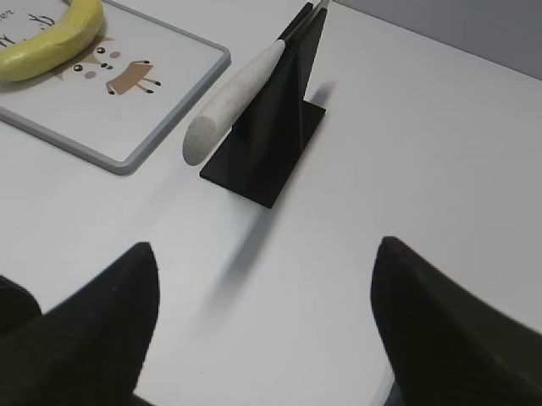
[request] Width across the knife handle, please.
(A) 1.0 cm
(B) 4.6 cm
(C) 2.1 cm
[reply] C
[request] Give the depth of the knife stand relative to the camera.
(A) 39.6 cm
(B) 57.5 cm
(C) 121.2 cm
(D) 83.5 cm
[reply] A
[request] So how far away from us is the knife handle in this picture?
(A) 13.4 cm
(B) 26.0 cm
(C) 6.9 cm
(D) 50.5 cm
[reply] B
